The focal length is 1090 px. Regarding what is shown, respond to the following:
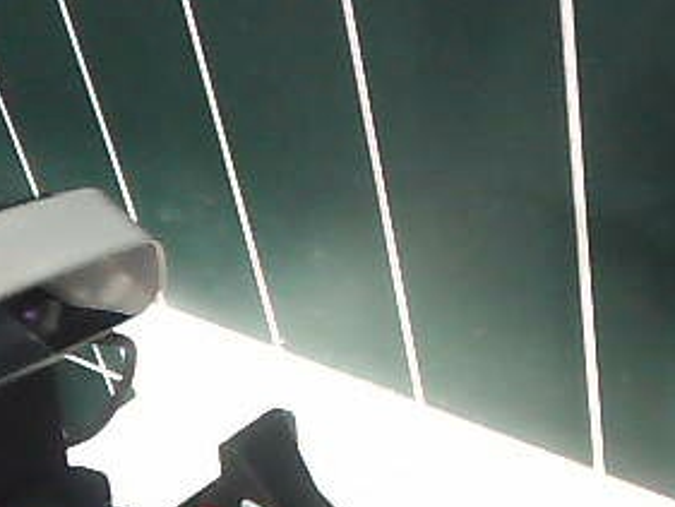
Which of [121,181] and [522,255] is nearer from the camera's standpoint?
[522,255]

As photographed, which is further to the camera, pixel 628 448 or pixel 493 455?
pixel 493 455

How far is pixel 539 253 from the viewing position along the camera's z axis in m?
0.336

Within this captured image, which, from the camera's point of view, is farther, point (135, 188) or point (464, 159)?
point (135, 188)

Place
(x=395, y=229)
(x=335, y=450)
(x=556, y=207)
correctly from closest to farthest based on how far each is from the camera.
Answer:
(x=556, y=207), (x=395, y=229), (x=335, y=450)

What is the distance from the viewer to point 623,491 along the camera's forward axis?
35.7cm

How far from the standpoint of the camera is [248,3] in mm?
374

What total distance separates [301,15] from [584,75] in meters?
0.104

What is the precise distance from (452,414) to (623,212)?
0.407ft

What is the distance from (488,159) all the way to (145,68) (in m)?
0.160

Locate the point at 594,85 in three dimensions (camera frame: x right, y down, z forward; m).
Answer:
(0.069, -0.045, 0.296)

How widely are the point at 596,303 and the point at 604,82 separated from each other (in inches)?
2.76

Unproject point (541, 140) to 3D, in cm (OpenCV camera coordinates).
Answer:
(5.9, -3.2, 31.6)

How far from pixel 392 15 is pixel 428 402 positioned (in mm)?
149

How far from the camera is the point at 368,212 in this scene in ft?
1.250

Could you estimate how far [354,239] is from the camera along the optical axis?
1.287 ft

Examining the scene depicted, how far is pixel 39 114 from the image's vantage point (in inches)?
19.64

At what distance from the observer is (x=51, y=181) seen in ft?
1.709

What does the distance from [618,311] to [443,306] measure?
7.0cm

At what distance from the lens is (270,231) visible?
423mm

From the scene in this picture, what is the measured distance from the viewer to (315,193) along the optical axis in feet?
1.297

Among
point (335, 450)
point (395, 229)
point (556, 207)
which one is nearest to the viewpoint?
point (556, 207)

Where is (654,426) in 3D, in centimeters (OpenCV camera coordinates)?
(9.8, 5.4, 33.5)
